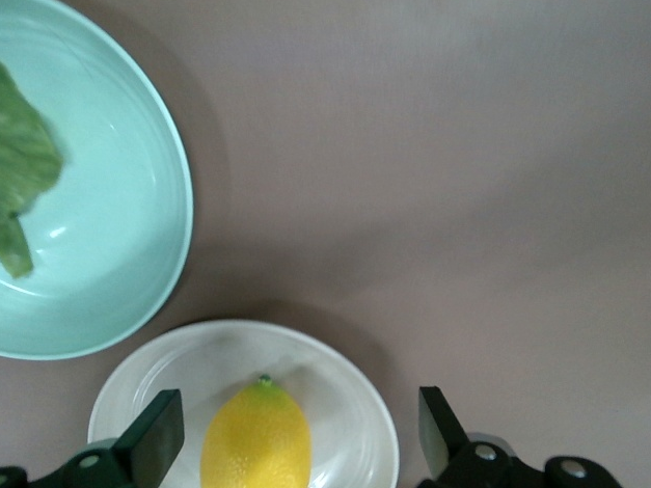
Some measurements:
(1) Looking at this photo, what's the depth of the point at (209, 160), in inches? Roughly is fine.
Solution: 9 inches.
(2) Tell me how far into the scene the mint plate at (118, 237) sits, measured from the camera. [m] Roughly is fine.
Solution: 0.26 meters.
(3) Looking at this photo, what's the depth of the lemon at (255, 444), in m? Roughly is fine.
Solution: 0.23 meters.
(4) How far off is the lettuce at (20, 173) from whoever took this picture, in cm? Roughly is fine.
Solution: 24 centimeters.
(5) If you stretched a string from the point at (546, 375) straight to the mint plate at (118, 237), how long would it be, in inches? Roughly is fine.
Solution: 12 inches.
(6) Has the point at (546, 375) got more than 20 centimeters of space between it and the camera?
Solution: Yes.
